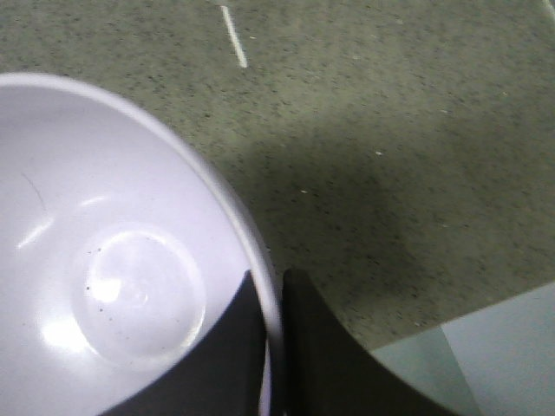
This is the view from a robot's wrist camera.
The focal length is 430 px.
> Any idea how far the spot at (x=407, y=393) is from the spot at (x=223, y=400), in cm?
The distance is about 2.7 cm.
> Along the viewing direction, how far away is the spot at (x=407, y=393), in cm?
It's about 6.5 cm away.
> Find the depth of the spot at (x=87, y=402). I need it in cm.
Its depth is about 15.3 cm.
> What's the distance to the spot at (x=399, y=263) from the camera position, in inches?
Around 12.7 in.
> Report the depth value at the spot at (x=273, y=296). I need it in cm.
Approximately 9.6 cm.
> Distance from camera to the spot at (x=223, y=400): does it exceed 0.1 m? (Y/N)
N.
